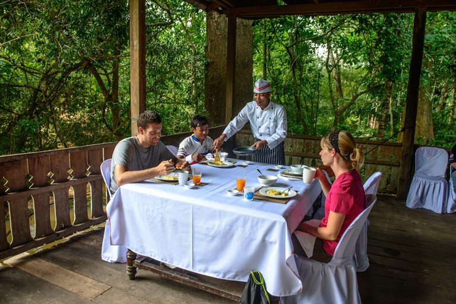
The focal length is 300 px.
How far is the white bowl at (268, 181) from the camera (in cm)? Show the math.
Edges: (257, 178), (277, 178)
Actual size ≈ 15.5 cm
Size in pixels = 277 − 257 = 20 px
Distance = focal length × actual size / size in pixels = 300 × 15.5 / 20 = 232.5 cm
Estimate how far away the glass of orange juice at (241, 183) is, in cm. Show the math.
Edges: (241, 173), (241, 191)
Actual size ≈ 12.3 cm
Size in pixels = 191 − 173 = 18 px
Distance = focal length × actual size / size in pixels = 300 × 12.3 / 18 = 205.0 cm
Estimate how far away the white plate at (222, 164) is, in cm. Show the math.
Edges: (207, 164), (233, 164)
Actual size ≈ 26.3 cm
Size in pixels = 233 − 207 = 26 px
Distance = focal length × actual size / size in pixels = 300 × 26.3 / 26 = 303.5 cm
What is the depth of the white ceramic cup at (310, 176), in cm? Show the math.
Edges: (308, 166), (308, 183)
Actual size ≈ 12.9 cm
Size in pixels = 183 − 166 = 17 px
Distance = focal length × actual size / size in pixels = 300 × 12.9 / 17 = 227.6 cm
